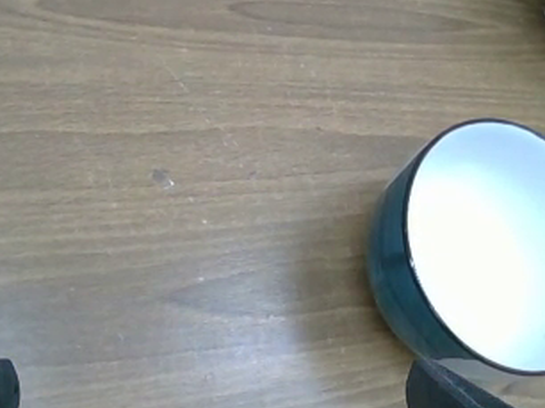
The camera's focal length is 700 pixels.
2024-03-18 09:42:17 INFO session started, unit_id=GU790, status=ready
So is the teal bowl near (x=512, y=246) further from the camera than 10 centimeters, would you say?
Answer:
yep
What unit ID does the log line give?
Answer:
The log line gives the unit ID as GU790.
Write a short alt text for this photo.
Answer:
Dark teal bowl with white interior on wood
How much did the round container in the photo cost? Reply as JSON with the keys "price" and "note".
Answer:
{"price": null, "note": "The price can't be told from the photo."}
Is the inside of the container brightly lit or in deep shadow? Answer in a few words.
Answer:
Brightly lit
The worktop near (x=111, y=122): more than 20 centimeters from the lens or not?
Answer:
yep
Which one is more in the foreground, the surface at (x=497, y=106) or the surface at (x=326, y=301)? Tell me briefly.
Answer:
Looks like the surface at (x=326, y=301).
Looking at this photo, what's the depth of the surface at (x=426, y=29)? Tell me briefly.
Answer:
It's roughly 41.4 centimeters from the lens.
